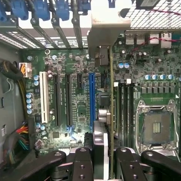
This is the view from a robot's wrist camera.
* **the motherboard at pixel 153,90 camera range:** 0.257 meters
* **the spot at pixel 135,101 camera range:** 0.263 meters
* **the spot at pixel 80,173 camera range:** 0.077 meters
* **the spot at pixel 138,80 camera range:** 0.261 meters
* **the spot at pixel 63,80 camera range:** 0.259 meters
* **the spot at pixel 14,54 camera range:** 0.237 meters
